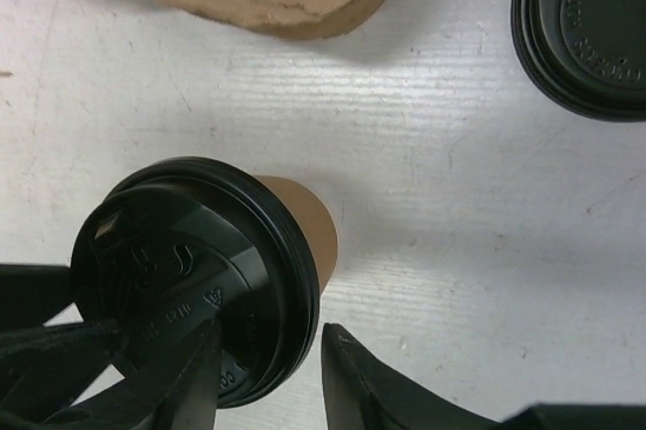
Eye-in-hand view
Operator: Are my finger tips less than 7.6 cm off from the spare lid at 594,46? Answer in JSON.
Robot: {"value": false}
